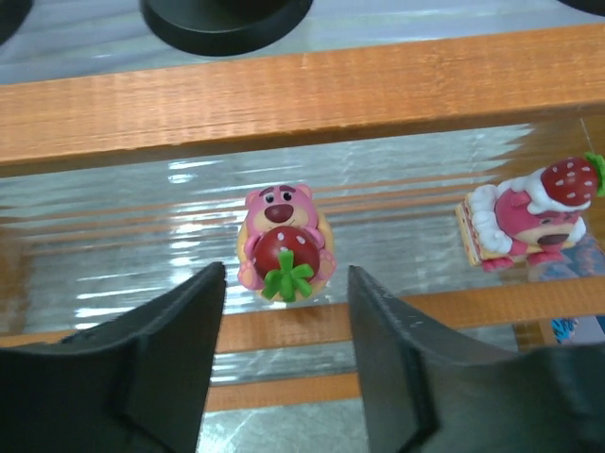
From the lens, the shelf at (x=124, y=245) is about 354 millimeters away.
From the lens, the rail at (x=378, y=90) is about 84 millimeters away.
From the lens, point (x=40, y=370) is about 46 millimeters away.
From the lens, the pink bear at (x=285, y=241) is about 163 millimeters away.
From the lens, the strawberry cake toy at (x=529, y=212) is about 165 millimeters away.
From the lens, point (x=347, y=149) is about 367 millimeters away.
